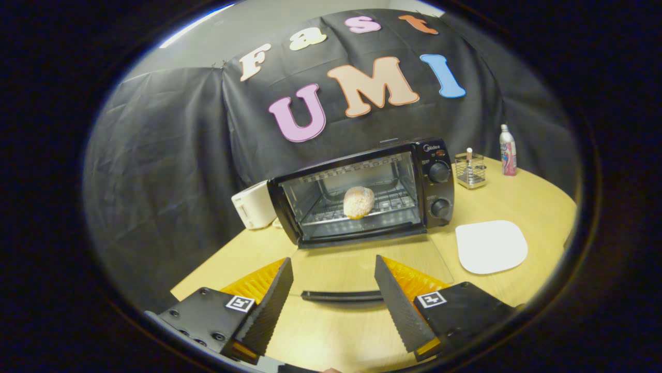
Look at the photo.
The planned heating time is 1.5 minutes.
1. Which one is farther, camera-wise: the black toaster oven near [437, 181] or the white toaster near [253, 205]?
the white toaster
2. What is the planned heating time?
The planned heating time is 1.5 minutes.
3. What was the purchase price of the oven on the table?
The price of the oven cannot be determined from the photo.
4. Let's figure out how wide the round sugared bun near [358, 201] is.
5.5 centimeters
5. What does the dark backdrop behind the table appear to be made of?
Black fabric
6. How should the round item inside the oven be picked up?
It should be gripped gently from its sides so that it is not crushed.
